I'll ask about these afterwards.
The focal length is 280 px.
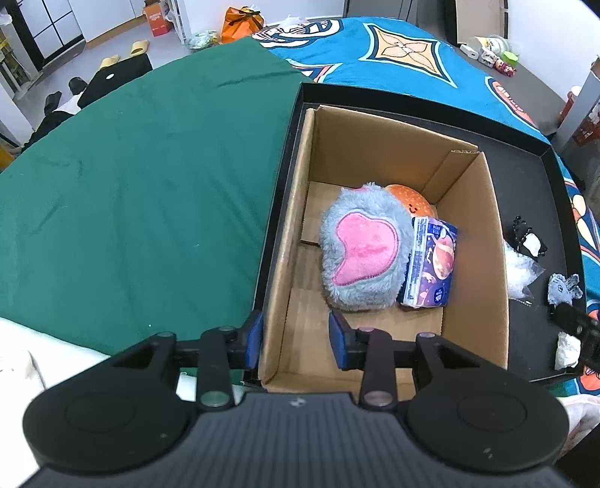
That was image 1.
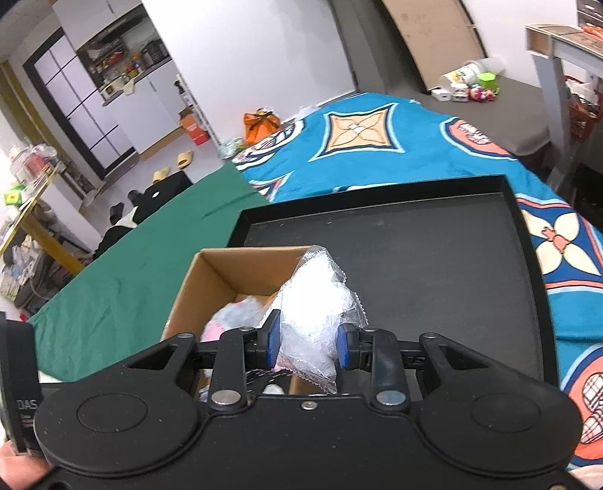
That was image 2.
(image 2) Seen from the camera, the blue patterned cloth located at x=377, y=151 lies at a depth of 18 inches.
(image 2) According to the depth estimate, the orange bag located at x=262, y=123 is 50 inches from the camera.
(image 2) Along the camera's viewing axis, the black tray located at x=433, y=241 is 12 inches out.
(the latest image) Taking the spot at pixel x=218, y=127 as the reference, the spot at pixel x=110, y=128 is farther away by 34 inches.
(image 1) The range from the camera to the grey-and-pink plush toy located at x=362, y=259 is 7 inches.
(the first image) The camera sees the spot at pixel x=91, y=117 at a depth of 14 inches.
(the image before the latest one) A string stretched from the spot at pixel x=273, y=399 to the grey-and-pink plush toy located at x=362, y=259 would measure 5 inches.
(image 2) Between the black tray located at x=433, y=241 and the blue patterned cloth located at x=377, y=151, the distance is 9 inches.
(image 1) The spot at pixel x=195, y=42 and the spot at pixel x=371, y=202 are 50 inches apart.
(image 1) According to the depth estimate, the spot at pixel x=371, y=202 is 7 inches from the camera.
